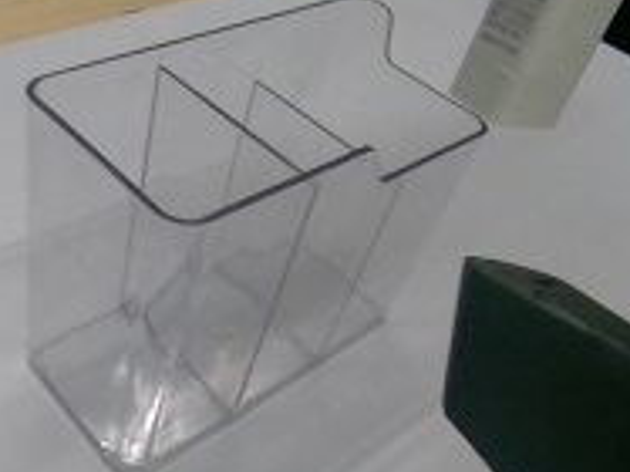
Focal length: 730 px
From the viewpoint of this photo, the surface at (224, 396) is 21 cm away.
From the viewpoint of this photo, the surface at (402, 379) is 27 cm away.
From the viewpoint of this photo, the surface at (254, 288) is 18 cm away.
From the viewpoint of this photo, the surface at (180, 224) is 14 cm away.
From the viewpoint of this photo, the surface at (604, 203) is 39 cm away.
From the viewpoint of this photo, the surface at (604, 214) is 39 cm away.
